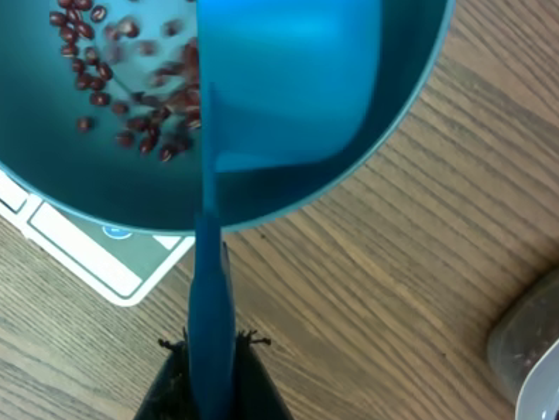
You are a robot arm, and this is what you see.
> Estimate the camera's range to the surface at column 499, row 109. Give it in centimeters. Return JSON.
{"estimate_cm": 25.4}
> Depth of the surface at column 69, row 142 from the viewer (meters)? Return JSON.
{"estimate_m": 0.177}
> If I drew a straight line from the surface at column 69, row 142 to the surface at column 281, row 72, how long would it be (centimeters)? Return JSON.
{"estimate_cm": 8.9}
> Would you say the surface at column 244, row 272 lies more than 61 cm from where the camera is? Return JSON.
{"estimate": false}
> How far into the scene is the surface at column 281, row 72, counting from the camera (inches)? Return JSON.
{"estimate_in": 6.8}
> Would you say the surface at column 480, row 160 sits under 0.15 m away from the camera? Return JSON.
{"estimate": false}
